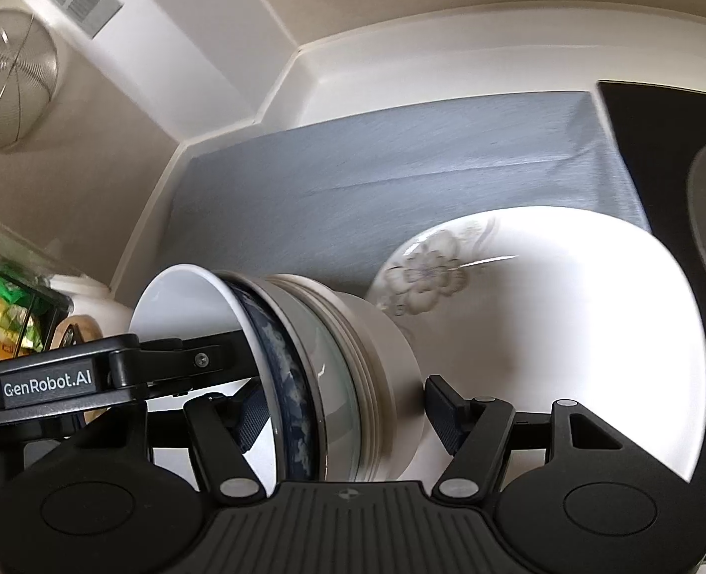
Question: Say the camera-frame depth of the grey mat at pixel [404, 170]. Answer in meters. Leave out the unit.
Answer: 0.302

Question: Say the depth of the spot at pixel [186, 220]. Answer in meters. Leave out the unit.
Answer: 0.410

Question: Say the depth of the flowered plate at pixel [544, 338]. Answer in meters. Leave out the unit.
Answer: 0.198

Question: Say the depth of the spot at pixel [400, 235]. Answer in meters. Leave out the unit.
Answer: 0.279

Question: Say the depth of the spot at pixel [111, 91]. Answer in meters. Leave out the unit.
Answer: 0.349

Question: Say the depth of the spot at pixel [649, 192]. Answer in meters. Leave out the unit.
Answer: 0.203

